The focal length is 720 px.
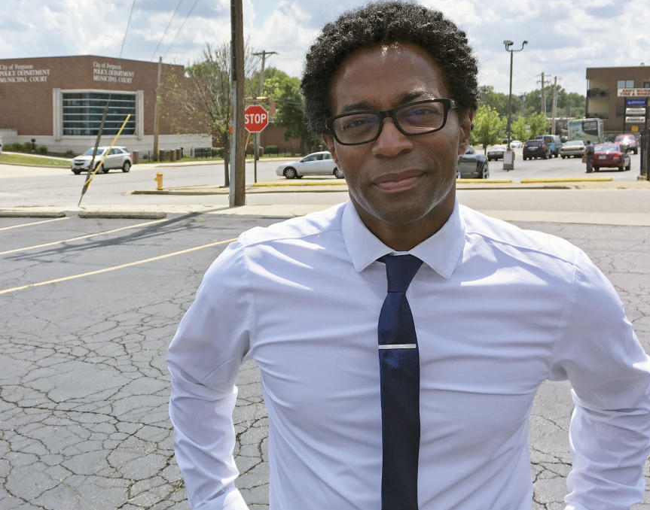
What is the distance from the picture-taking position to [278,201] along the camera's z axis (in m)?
19.8

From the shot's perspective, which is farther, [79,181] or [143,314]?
[79,181]

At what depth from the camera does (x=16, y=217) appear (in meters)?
16.2

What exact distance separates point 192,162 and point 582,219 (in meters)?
45.0

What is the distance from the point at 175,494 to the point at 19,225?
12.5m

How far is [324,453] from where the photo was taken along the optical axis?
161 cm

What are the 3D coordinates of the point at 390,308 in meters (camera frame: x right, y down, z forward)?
(0.14, 0.12, 1.58)

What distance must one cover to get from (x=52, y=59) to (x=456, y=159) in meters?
62.5

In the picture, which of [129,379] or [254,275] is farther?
[129,379]

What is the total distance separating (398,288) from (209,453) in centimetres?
72

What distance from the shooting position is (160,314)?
24.1ft

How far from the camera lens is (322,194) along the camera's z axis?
2189 cm

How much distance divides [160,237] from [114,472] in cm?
902

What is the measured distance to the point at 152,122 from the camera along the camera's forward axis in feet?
209

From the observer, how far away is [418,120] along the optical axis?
67.4 inches

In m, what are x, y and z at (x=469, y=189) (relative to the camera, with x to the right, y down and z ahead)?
(4.25, -1.92, 21.30)

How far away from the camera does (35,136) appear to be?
59.6 meters

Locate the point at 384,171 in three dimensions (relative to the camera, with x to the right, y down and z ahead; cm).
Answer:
(14, -19, 169)

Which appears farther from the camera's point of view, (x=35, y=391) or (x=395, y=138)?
(x=35, y=391)

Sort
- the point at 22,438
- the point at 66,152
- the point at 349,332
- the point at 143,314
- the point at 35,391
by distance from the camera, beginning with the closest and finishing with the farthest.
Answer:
1. the point at 349,332
2. the point at 22,438
3. the point at 35,391
4. the point at 143,314
5. the point at 66,152

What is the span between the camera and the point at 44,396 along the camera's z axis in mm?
5146

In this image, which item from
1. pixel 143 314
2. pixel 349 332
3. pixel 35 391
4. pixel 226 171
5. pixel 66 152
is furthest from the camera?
pixel 66 152

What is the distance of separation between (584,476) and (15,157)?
54418 mm
